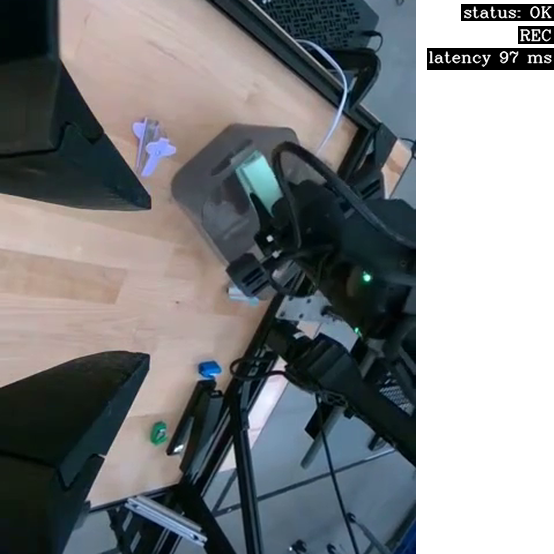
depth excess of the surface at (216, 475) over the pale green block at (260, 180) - 14.6 inches.
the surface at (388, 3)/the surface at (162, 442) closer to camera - The surface at (162, 442).
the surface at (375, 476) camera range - 185.2 inches.
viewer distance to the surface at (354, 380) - 22.1 inches.
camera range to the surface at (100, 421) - 3.0 inches.
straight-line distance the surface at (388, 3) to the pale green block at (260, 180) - 70.3 inches.
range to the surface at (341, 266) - 11.7 inches.
